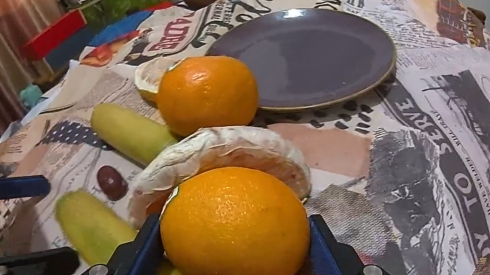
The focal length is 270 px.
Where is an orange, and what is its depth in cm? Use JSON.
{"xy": [234, 227], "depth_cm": 8.5}
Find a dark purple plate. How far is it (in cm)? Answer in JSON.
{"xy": [308, 57], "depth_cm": 24.6}
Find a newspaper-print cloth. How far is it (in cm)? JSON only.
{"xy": [441, 173], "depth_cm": 13.1}
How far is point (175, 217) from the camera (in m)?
0.09
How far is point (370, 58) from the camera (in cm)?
21.3
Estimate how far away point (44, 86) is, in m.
0.92
